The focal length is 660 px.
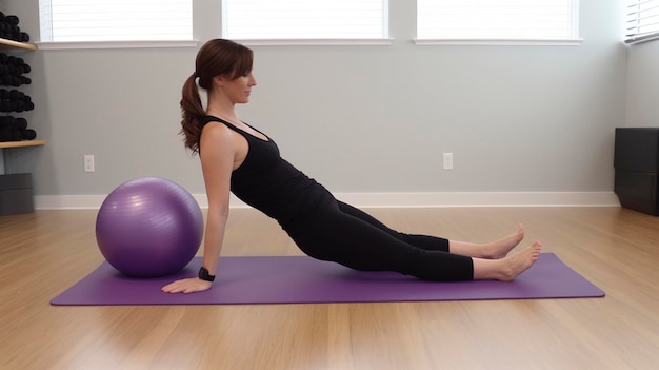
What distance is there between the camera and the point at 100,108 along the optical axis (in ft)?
14.2

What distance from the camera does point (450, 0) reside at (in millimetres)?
4320

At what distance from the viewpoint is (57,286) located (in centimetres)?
232

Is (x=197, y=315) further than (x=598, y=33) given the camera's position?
No

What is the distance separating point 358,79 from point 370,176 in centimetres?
64

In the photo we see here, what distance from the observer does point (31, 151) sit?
4.37 metres

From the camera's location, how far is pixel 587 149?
436cm

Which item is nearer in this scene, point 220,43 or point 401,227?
point 220,43

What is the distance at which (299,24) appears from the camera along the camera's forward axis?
433 cm

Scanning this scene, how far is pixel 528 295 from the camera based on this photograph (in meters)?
2.09

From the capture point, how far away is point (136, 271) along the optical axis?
7.59 feet

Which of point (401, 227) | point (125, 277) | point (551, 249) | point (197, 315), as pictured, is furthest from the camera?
point (401, 227)

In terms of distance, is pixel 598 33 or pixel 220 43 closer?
pixel 220 43

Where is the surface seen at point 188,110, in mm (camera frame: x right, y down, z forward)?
(-454, -242, 2117)

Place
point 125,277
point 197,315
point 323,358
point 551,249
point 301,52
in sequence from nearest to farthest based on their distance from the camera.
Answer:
point 323,358 → point 197,315 → point 125,277 → point 551,249 → point 301,52

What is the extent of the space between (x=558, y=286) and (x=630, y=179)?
2.20 metres

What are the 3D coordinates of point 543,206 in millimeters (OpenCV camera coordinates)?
(1417, 139, 4332)

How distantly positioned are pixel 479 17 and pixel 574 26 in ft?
2.06

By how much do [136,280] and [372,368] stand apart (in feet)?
3.72

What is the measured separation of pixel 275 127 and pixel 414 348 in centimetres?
285

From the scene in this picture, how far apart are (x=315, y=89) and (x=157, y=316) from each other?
2619mm

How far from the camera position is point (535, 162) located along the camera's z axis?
171 inches

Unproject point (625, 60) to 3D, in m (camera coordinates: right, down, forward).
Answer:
(1.95, -0.82, 4.32)
